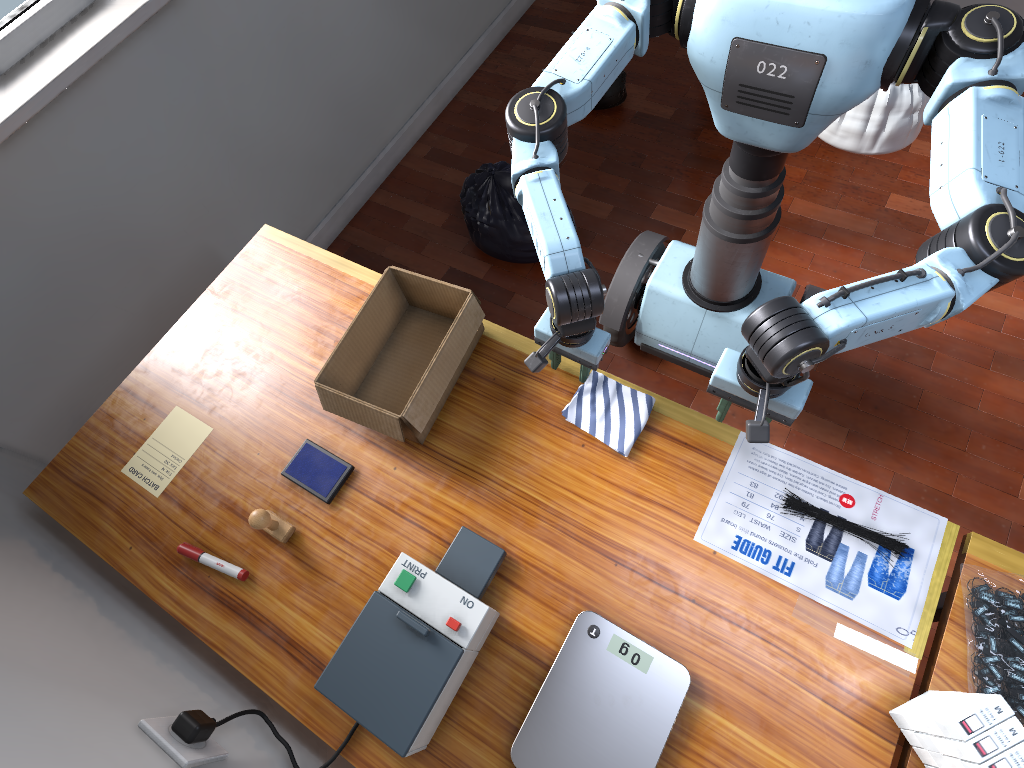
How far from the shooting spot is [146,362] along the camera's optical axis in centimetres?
116.2

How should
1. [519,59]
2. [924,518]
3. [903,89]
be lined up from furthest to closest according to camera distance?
[519,59] > [903,89] > [924,518]

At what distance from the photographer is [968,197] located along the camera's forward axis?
0.710 m

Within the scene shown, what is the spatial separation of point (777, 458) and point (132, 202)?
1.701 metres

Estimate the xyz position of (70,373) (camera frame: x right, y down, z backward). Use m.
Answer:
(-1.230, -0.029, -1.606)

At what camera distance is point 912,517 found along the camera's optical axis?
0.833 metres

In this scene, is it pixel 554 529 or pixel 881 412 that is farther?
pixel 881 412

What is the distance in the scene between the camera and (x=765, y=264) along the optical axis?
1937 mm

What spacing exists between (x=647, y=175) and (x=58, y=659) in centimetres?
214.6

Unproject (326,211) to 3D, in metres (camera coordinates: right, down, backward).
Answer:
(-0.704, -0.655, -2.188)

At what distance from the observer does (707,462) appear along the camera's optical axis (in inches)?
35.88

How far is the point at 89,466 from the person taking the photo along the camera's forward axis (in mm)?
1071

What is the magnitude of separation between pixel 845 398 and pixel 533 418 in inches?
46.37

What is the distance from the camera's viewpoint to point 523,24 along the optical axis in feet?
8.896

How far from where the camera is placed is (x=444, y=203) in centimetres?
227.0

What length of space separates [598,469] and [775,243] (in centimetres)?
142.6

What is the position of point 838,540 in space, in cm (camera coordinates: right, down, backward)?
(47.2, 22.6, -83.3)

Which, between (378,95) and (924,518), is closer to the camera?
(924,518)

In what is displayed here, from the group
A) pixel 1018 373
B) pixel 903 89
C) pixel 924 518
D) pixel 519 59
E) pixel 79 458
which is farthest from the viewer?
pixel 519 59

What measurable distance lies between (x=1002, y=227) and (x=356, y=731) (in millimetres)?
1045

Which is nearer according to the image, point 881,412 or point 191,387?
point 191,387

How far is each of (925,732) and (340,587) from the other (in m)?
0.789

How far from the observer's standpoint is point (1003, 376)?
1.656m
